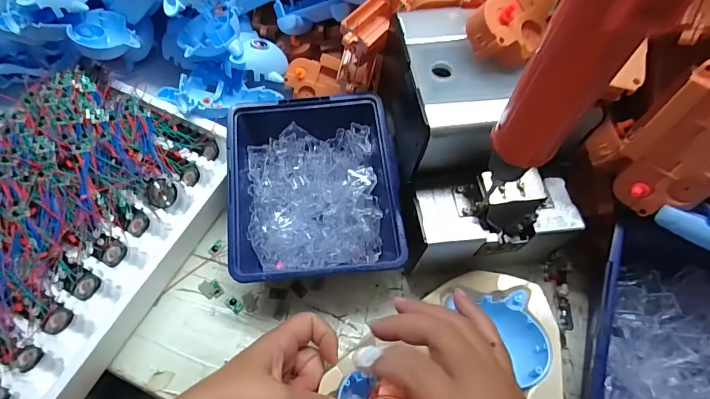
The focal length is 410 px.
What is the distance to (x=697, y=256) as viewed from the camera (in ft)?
1.112

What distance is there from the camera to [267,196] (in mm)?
380

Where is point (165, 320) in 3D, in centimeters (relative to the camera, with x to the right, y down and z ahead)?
(-16.9, 10.7, 34.9)

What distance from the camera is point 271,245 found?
36.0 cm

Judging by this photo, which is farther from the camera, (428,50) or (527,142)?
(428,50)

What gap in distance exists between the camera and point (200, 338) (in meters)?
0.343

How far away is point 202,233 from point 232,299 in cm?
7.1

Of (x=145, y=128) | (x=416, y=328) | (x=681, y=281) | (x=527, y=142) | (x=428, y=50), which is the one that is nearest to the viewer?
(x=527, y=142)

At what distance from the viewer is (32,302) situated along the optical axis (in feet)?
1.017

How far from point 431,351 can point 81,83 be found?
1.363 feet

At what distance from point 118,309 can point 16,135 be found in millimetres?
205

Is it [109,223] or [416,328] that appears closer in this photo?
[416,328]

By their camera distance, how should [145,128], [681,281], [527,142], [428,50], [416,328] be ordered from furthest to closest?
[145,128] > [681,281] > [428,50] > [416,328] > [527,142]

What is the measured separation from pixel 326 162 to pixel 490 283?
178 millimetres

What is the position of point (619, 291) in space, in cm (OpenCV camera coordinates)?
(20.8, 7.2, 35.3)

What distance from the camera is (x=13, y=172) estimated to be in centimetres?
34.2

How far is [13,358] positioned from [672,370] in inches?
19.36

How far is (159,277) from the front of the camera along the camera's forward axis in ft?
1.123

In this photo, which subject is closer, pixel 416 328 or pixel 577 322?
pixel 416 328

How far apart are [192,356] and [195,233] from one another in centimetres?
10.7

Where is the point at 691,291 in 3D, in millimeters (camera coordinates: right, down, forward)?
(251, 69, 340)

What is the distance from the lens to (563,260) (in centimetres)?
39.9

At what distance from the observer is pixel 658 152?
29.5 cm
